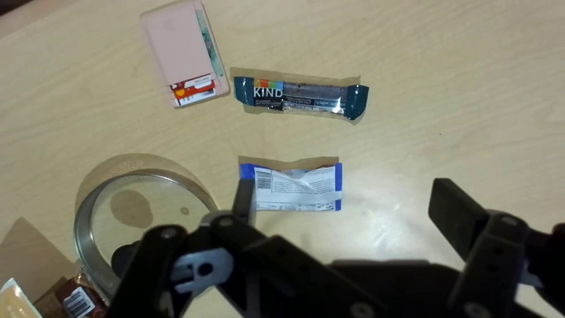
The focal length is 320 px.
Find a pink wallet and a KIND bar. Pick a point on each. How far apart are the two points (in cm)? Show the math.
Pink wallet: pixel (183, 45), depth ≈ 39.0 cm
KIND bar: pixel (277, 95), depth ≈ 39.9 cm
Difference across the image ≈ 12.7 cm
Depth difference = 39.9 - 39.0 = 0.9 cm
Distance = √(difference across the image² + depth difference²) = √(12.7² + 0.9²) = 12.7 cm
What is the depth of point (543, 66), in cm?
39.6
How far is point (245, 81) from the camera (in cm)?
39.1
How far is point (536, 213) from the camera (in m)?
0.453
